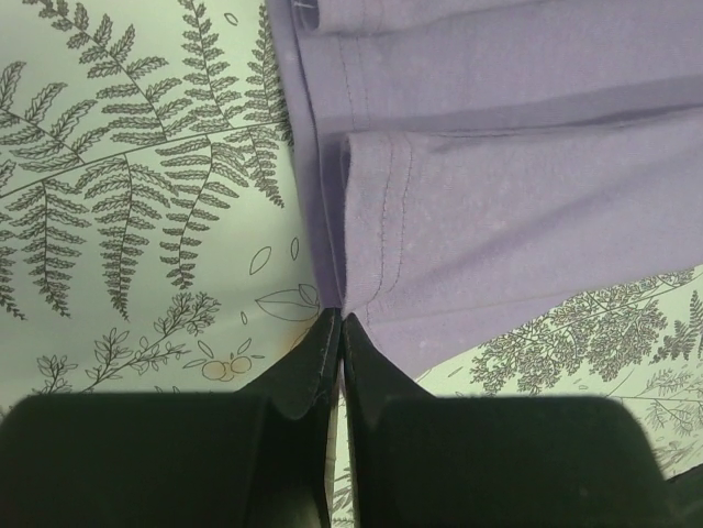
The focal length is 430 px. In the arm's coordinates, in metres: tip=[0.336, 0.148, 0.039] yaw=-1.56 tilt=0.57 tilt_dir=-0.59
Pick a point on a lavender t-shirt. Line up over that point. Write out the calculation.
Lavender t-shirt: at (494, 221)
Spot straight below the gripper: (319, 291)
Error right in the image ≈ 0.070 m
Error up in the image ≈ 0.025 m
Image right, in the arm's axes = (cos(yaw), sin(yaw)) = (cos(-1.56), sin(-1.56)) = (0.011, -1.000)
Image up, in the arm's axes = (-sin(yaw), cos(yaw)) = (1.000, 0.011)
Move = error right × image right + error up × image up = 0.070 × (0.011, -1.000) + 0.025 × (1.000, 0.011) = (0.026, -0.070) m
Target = tip + move = (0.336, 0.148) + (0.026, -0.070) = (0.362, 0.078) m
Distance to move = √(0.026² + (-0.070)²) = 0.075 m
Lined up to begin with (within 0.02 m)? 0.075 ≥ 0.02, so no
